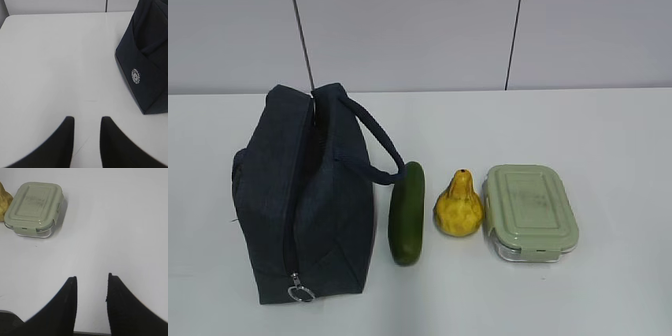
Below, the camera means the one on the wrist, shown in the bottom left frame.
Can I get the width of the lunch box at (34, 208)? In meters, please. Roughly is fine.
About 0.10 meters.

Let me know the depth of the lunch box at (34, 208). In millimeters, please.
About 383 millimeters.

